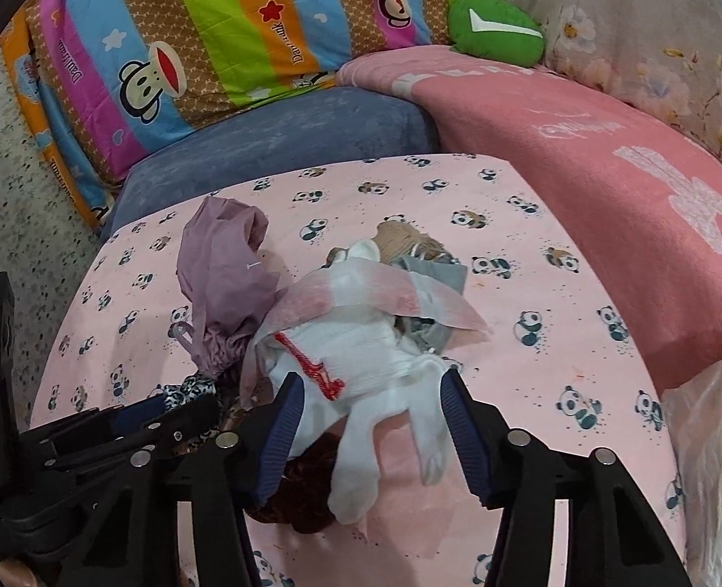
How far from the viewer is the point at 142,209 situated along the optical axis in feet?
1.478

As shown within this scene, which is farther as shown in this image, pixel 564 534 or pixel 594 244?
pixel 594 244

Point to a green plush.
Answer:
[492, 28]

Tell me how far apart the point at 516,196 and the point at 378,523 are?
34.1 centimetres

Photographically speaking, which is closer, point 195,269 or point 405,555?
point 405,555

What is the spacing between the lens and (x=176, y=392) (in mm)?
166

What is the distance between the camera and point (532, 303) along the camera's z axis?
21.9 centimetres

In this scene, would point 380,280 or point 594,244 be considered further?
point 594,244

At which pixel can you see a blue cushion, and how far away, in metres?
(282, 133), 0.566 metres

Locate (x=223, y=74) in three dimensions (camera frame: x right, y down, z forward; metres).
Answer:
(-0.369, -0.583, 0.613)

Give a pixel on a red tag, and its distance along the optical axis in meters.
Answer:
(317, 369), 0.143 meters

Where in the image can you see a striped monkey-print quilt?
(197, 43)

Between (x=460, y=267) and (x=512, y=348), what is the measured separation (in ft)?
0.247

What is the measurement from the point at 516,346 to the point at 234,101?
890mm

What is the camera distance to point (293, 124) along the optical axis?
600mm

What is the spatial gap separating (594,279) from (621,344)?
0.226 ft

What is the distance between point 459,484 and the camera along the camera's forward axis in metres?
0.147

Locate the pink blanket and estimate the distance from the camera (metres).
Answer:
(597,193), 0.290 metres

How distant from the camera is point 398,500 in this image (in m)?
0.146

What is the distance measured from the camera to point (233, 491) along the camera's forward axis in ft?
0.201

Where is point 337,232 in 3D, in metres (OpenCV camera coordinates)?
(-0.022, -0.059, 0.298)

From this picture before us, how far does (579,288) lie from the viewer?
0.724ft
